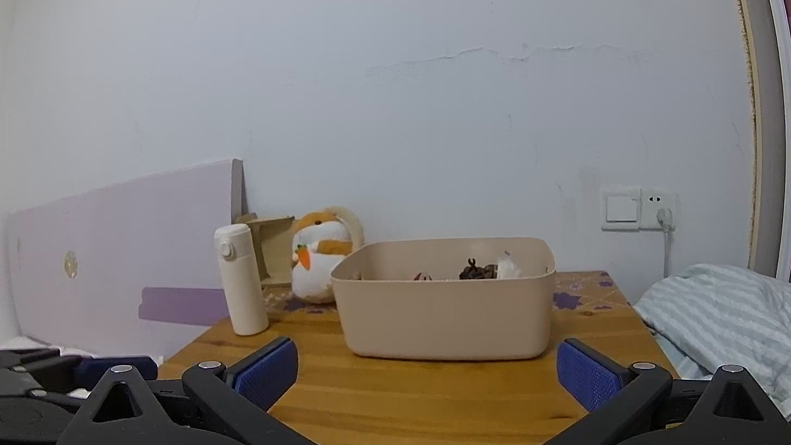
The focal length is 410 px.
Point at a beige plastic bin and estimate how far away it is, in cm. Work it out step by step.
Position in the image: (394, 316)
Edges: (336, 301), (551, 298)
Size in pixels = √((551 - 336)² + (301 - 298)²) = 215 px
Actual size ≈ 27.1 cm
Depth = focal length · actual size / size in pixels = 410 · 27.1 / 215 = 51.7 cm
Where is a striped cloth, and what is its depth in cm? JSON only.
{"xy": [721, 316], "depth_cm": 50.0}
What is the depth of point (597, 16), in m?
0.679
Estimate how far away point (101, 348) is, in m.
0.970
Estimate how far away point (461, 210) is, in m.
0.828
